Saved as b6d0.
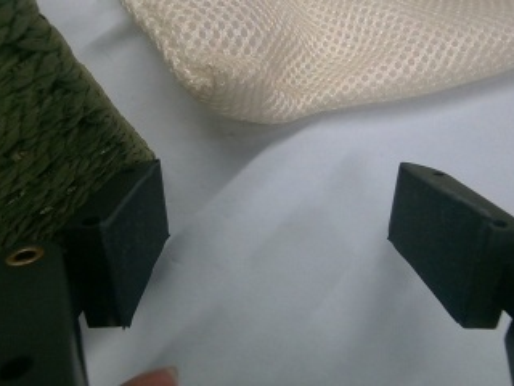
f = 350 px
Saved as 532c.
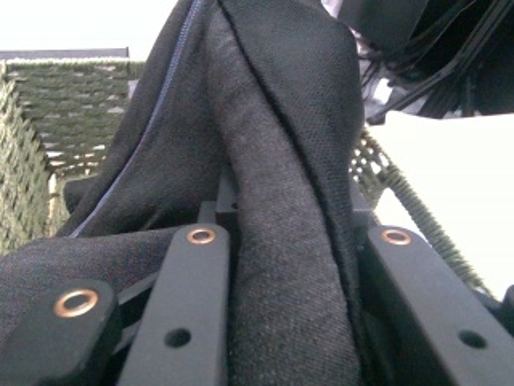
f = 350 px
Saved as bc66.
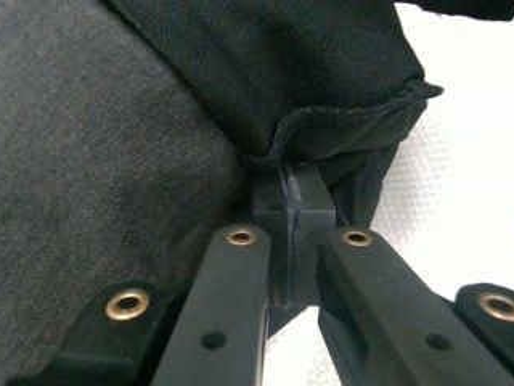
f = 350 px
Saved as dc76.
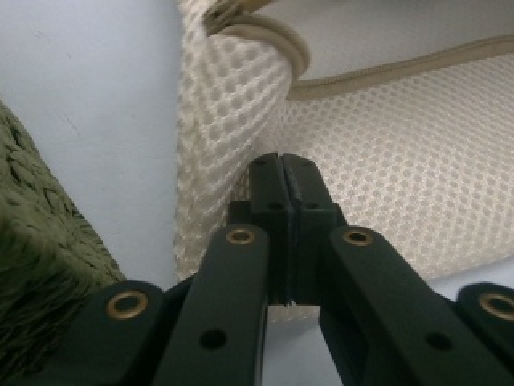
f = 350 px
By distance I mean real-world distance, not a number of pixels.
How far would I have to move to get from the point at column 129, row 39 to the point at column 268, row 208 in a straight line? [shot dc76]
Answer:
They're about 10.6 cm apart.
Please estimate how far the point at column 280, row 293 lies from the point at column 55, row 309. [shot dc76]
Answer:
Close to 4.6 cm.
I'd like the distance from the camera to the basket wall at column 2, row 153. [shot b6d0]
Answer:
The basket wall at column 2, row 153 sits about 7.8 cm away.
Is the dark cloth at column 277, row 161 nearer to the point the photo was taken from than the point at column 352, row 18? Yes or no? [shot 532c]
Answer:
Yes
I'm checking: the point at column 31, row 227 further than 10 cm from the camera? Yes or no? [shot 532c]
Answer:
Yes
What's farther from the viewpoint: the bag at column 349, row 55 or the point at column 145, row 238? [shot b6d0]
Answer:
The bag at column 349, row 55, it's more distant.
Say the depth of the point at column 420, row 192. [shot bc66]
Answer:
17.0 cm.
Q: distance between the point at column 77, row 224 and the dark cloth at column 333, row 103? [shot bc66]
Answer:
I get 7.7 cm.
